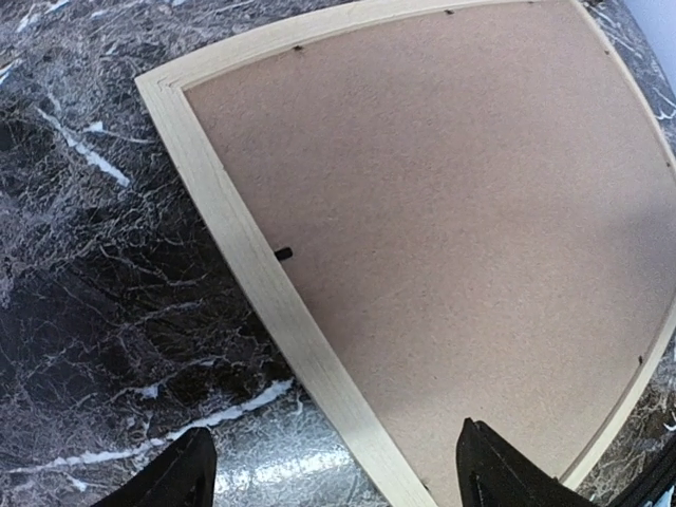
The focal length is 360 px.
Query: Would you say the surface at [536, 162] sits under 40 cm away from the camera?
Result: Yes
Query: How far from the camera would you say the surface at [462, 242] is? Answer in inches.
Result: 6.9
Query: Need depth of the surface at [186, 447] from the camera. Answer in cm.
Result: 7.8
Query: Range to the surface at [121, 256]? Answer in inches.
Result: 6.1
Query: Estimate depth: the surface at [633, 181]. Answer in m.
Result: 0.235
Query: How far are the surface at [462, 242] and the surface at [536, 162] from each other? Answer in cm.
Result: 8.7
